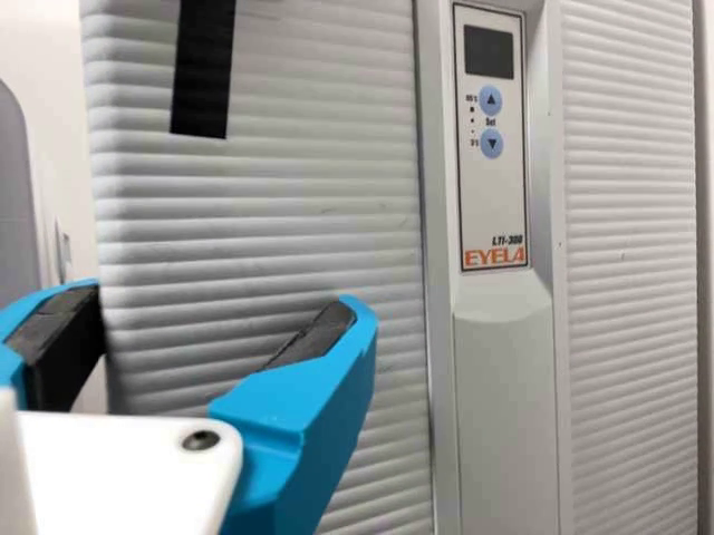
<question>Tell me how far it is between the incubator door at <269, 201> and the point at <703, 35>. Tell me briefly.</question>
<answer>About 25 centimetres apart.</answer>
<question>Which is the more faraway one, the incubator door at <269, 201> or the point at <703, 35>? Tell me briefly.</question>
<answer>The point at <703, 35>, I'd say.</answer>
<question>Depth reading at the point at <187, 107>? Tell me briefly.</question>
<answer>The point at <187, 107> sits about 16 centimetres away.</answer>
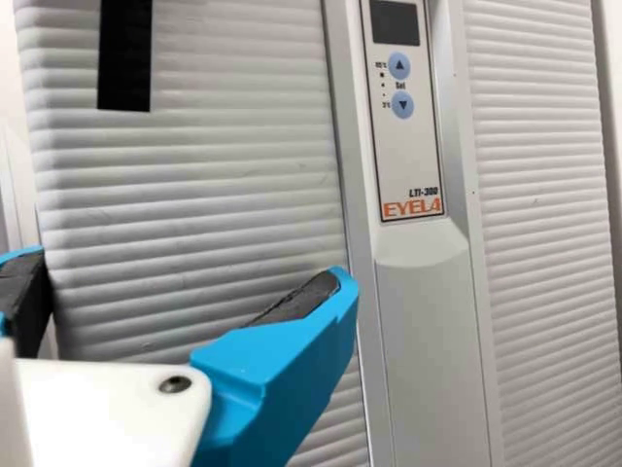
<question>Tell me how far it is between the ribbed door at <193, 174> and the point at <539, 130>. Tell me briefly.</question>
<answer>About 18 centimetres apart.</answer>
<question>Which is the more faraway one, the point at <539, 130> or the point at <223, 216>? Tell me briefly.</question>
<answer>The point at <539, 130>, I'd say.</answer>
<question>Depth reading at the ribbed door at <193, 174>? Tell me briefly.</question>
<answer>The ribbed door at <193, 174> sits about 17 centimetres away.</answer>
